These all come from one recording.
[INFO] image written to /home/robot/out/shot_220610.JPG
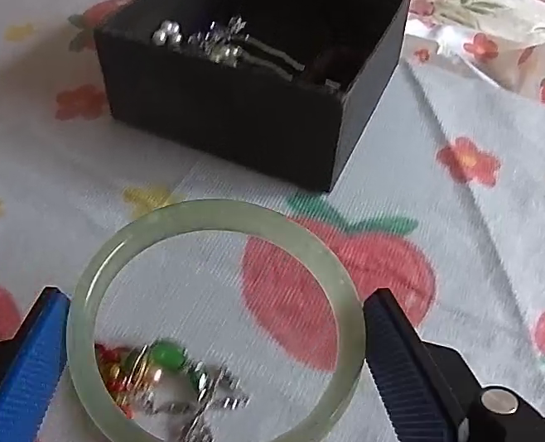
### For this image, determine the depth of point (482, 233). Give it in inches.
Around 8.8 inches.

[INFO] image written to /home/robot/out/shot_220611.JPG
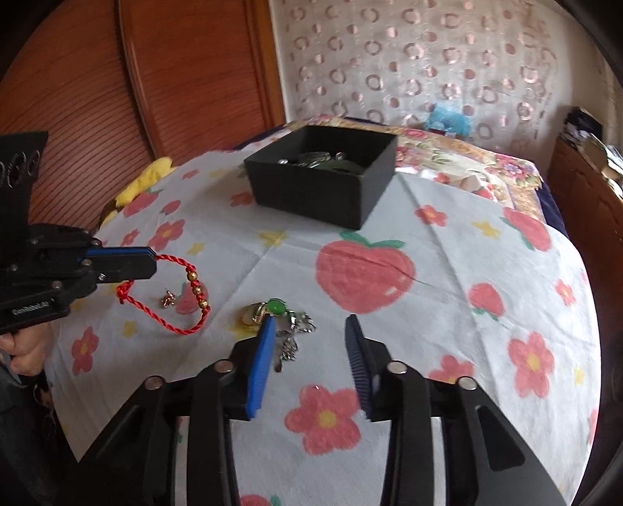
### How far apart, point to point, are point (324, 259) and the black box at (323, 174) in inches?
Close to 2.7 inches.

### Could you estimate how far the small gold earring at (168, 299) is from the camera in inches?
I'd say 7.0 inches.

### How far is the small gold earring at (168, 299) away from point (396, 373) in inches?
Approximately 7.3 inches.

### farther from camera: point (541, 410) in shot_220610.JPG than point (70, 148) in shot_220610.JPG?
No

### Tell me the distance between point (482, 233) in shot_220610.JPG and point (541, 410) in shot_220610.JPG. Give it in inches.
Approximately 3.4 inches.

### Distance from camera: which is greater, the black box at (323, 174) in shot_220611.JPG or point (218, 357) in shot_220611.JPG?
My answer is the black box at (323, 174) in shot_220611.JPG.

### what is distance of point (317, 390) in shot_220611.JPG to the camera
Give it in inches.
About 5.0 inches.

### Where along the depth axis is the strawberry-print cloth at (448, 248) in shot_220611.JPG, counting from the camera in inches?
Somewhere near 7.4 inches.

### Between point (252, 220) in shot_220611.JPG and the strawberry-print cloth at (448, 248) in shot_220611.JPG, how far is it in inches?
Straight line: 7.6 inches.

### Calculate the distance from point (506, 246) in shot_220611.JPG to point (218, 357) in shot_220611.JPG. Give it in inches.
They're about 10.8 inches apart.

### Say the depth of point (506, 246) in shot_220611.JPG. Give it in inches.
The camera is 7.2 inches from point (506, 246) in shot_220611.JPG.

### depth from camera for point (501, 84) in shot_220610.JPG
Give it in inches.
It's 29.9 inches away.

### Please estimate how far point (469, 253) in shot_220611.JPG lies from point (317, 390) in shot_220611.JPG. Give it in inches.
Roughly 6.7 inches in a straight line.

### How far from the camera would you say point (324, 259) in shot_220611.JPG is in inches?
It's about 7.8 inches away.

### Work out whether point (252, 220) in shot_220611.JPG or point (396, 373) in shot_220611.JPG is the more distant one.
Point (252, 220) in shot_220611.JPG is deeper.

